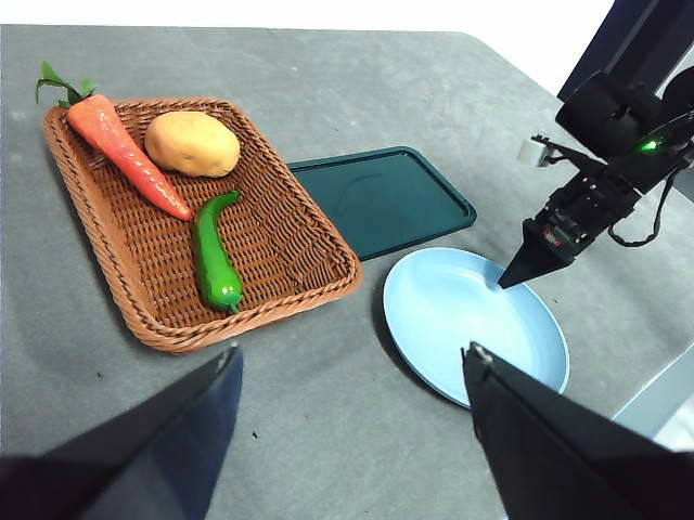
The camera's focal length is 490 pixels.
Prompt: how much do we translate the arm in the plane normal to the approach direction to target the rounded yellow-orange fruit near (193,142)
Measure in cm.
Response: left by 15.8 centimetres and up by 1.1 centimetres

Prompt: Work out how far the rounded yellow-orange fruit near (193,142) is from the camera's viewpoint. Measure in cm.
Response: around 48.5 centimetres

Prompt: What's the straight-line gap from fingertip to the orange-red carrot near (125,155) in cm?
Response: around 40.1 centimetres

